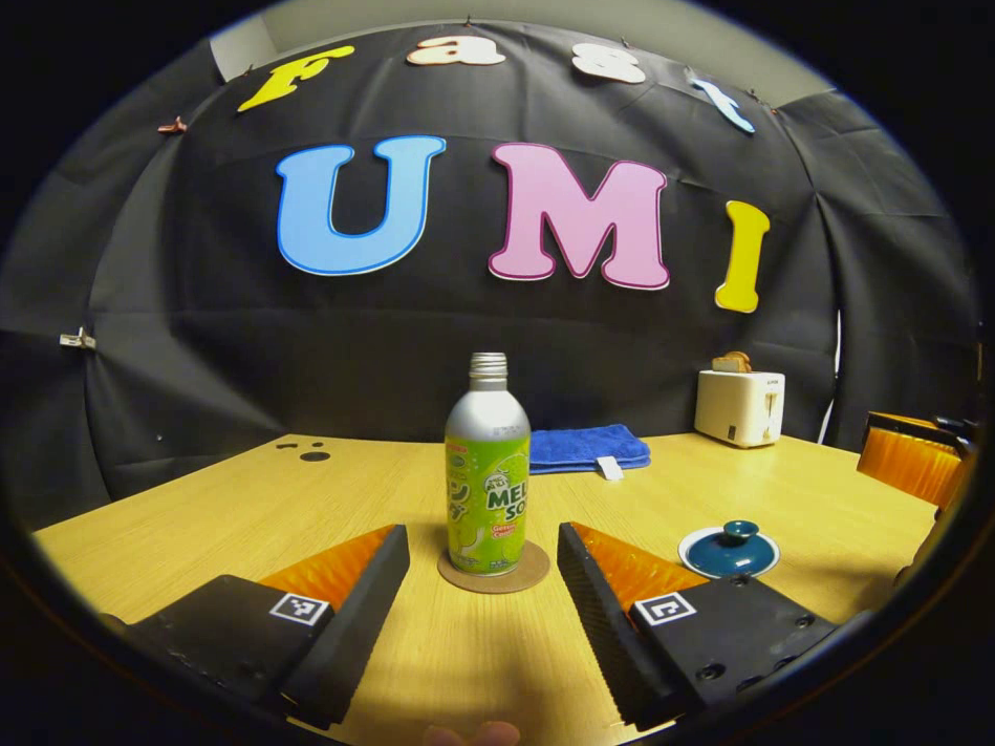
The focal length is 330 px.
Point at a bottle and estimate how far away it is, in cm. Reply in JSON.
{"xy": [487, 477], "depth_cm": 20.1}
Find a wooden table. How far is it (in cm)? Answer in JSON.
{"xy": [233, 515], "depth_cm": 26.3}
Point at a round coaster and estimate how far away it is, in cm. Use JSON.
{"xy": [496, 584], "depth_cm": 20.4}
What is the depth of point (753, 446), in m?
0.481
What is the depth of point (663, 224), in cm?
51.1
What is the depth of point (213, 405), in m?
0.529
